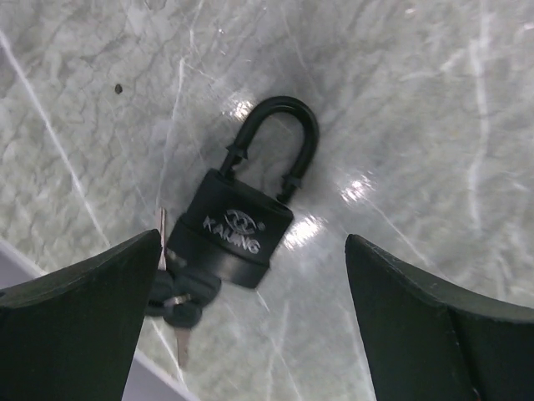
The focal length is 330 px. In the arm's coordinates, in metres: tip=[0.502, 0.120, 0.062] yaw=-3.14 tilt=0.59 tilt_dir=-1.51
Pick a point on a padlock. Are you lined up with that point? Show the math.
Padlock: at (230, 230)
Where the gripper would land: (256, 224)
Offset right in the picture ≈ -0.013 m
Offset up in the picture ≈ -0.003 m
Picture right, in the arm's axes = (cos(yaw), sin(yaw)) = (cos(-3.14), sin(-3.14)) = (-1.000, -0.002)
Picture up, in the arm's axes = (-sin(yaw), cos(yaw)) = (0.002, -1.000)
Move = offset right × picture right + offset up × picture up = -0.013 × (-1.000, -0.002) + (-0.003) × (0.002, -1.000) = (0.013, 0.003) m
Goal = tip + move = (0.502, 0.120) + (0.013, 0.003) = (0.515, 0.123) m
Length of the move = √(0.013² + 0.003²) = 0.013 m
Lined up (within 0.02 m)? 0.013 < 0.02, so yes
